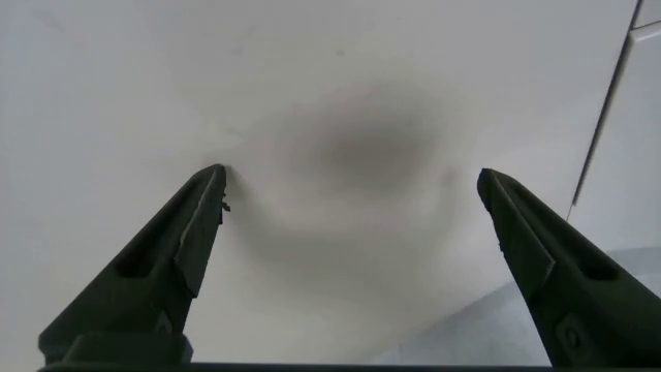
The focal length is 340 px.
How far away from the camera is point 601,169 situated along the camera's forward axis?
237mm
